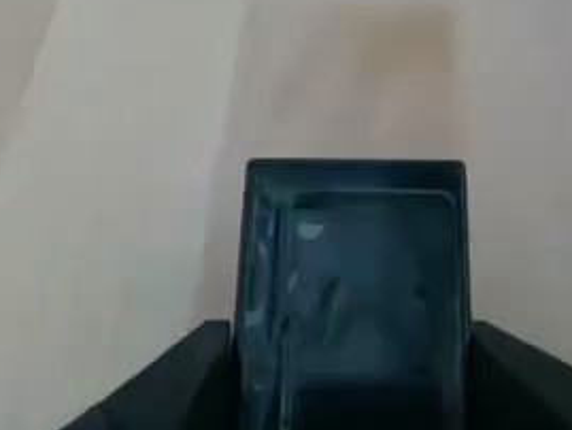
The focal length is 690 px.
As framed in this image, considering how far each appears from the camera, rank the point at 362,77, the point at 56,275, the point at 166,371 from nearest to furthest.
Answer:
the point at 166,371 → the point at 56,275 → the point at 362,77

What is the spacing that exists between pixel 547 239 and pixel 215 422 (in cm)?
7.5

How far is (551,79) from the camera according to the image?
150mm

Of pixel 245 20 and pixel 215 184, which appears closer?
pixel 215 184

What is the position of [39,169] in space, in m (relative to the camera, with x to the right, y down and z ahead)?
(-0.052, -0.010, 0.144)

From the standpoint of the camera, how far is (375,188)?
0.11 metres

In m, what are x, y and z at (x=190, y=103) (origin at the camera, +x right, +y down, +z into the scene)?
(-0.021, -0.024, 0.151)

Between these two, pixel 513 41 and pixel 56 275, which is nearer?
pixel 56 275

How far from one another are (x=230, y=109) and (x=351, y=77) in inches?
1.09

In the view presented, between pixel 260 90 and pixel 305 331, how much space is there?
0.229 ft

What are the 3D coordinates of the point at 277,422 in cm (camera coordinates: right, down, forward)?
(-0.1, 2.8, 9.4)

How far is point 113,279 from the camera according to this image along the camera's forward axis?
0.13 metres

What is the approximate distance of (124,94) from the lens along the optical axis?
153mm

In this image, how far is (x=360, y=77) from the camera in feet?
0.50

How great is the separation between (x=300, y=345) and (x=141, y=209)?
0.178 ft

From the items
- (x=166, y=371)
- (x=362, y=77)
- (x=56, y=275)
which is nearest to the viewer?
(x=166, y=371)

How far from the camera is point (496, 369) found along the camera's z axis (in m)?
0.09

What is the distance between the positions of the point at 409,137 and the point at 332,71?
0.02 meters

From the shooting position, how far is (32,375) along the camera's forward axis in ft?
0.40

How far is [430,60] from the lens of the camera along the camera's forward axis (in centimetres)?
15.4

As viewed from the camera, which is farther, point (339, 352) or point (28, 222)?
point (28, 222)

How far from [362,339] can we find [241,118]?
0.219 ft

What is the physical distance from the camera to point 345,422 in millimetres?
93
